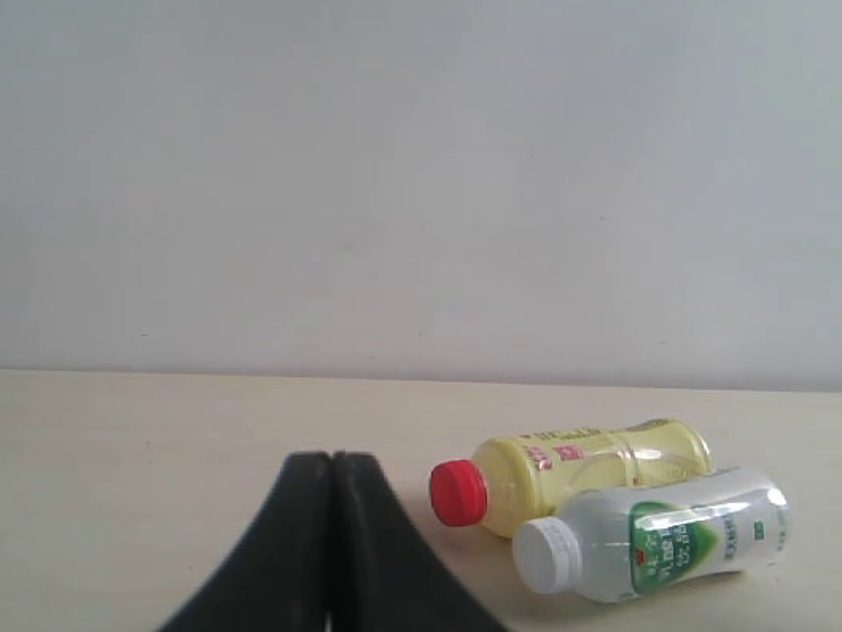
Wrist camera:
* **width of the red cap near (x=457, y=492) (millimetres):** 37
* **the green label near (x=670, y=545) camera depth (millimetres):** 446
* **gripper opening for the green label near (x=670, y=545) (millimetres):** 41
